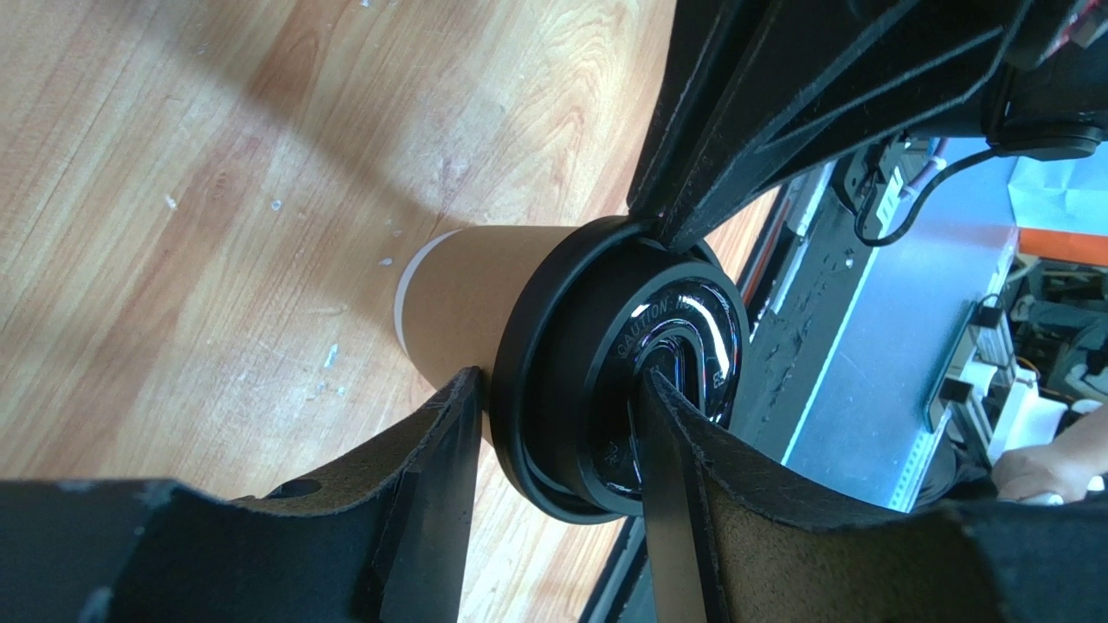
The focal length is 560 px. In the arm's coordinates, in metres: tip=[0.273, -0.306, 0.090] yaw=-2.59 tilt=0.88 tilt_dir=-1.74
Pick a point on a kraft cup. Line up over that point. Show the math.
Kraft cup: pixel (456, 299)
Spot straight below the gripper: (559, 388)
Gap right in the image ~ -0.011 m
Gap up in the image ~ 0.020 m
Image right, in the arm's axes = (cos(yaw), sin(yaw)) = (cos(-2.59), sin(-2.59)) = (-0.852, -0.524)
Image up, in the arm's axes = (-sin(yaw), cos(yaw)) = (0.524, -0.852)
Move = gap right * image right + gap up * image up = -0.011 * (-0.852, -0.524) + 0.020 * (0.524, -0.852) = (0.020, -0.011) m
New position = tip + move = (0.273, -0.306) + (0.020, -0.011) = (0.293, -0.317) m
Length of the move = sqrt(0.020**2 + (-0.011)**2) = 0.023 m
Lined up to begin with (within 0.02 m)? 0.023 >= 0.02, so no
